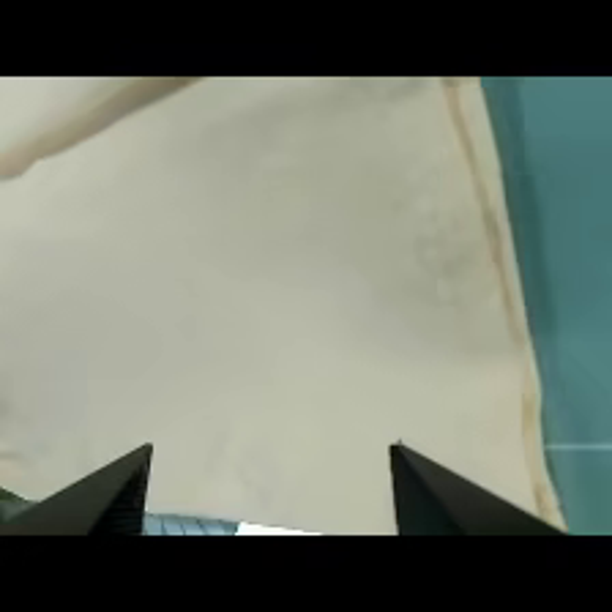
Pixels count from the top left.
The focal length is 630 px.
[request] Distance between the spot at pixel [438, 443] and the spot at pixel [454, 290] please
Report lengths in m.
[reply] About 0.058 m.
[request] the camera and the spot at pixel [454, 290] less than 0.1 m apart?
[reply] No.
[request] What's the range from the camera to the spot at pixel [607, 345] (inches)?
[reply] About 7.1 in.
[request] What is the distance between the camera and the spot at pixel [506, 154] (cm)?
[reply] About 17.7 cm.
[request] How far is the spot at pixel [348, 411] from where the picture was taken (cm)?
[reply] About 24.3 cm.
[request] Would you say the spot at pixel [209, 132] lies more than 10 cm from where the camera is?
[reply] Yes.
